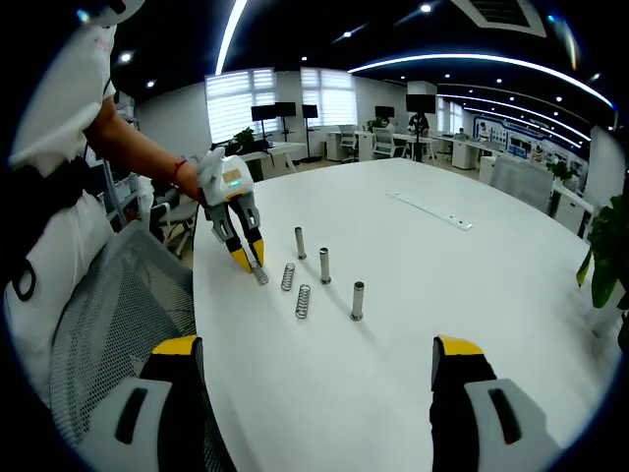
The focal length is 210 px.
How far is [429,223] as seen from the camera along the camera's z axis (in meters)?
0.46

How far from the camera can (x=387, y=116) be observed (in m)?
5.13

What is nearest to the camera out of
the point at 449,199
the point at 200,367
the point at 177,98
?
the point at 200,367

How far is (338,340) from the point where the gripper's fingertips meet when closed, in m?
0.12

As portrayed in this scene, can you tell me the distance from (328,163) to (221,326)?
475.1cm

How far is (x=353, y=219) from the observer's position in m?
0.49

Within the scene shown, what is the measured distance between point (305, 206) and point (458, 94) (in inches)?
299.17

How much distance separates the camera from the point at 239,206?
0.32 metres

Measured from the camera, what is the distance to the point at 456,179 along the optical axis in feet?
2.65

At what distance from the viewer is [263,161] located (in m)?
2.86

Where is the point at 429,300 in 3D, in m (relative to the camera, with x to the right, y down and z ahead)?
(0.163, 0.083, 0.264)

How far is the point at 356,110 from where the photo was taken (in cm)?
485.9

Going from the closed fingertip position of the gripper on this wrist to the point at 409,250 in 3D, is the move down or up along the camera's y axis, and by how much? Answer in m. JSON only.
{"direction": "up", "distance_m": 0.049}

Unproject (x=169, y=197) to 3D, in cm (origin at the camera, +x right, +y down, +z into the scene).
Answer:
(-152.7, -47.5, 168.5)

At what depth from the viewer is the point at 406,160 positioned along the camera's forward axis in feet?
3.76

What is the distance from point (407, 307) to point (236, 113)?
4.91m

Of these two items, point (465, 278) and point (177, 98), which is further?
point (177, 98)

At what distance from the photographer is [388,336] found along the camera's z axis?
226 mm

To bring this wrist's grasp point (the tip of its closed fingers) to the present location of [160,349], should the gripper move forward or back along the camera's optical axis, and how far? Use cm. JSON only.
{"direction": "back", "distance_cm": 5.6}

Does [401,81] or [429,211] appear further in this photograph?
[401,81]

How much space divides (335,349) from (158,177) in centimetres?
39.9

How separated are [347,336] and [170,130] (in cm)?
497.0

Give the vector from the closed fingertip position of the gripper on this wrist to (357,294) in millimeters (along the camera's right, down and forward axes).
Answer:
(40, -3, 104)

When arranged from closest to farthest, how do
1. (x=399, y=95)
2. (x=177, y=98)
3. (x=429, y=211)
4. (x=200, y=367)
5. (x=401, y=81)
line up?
(x=200, y=367) < (x=429, y=211) < (x=177, y=98) < (x=401, y=81) < (x=399, y=95)

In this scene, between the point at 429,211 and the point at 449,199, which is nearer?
the point at 429,211

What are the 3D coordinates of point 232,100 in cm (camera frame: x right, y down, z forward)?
(-189.6, -314.4, 347.6)

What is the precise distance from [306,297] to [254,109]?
459.7 centimetres
